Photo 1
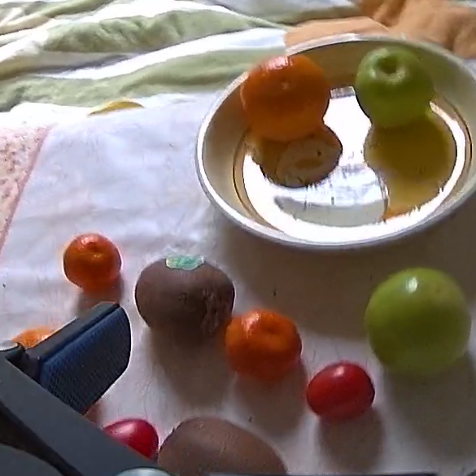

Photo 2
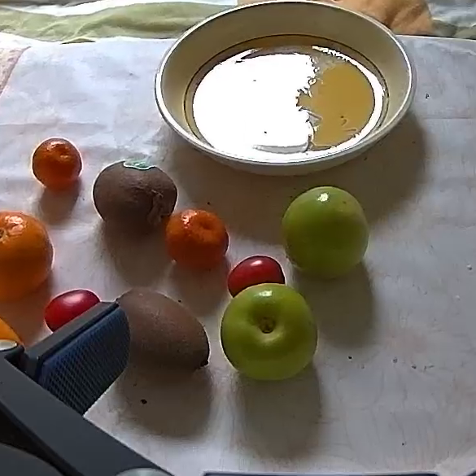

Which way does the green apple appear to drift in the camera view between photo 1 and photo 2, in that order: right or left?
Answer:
left
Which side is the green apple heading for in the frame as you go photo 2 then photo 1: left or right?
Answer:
right
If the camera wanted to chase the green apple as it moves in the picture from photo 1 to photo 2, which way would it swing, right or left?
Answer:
left
